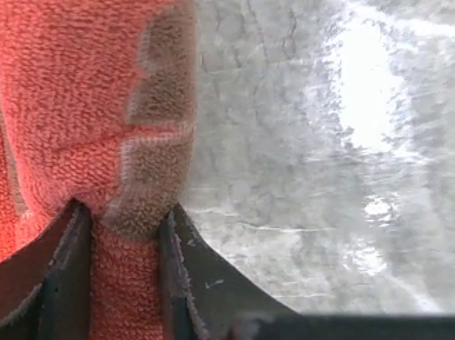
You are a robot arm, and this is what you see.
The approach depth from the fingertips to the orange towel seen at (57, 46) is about 14 millimetres.
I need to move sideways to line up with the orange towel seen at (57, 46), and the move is 16 millimetres to the left.
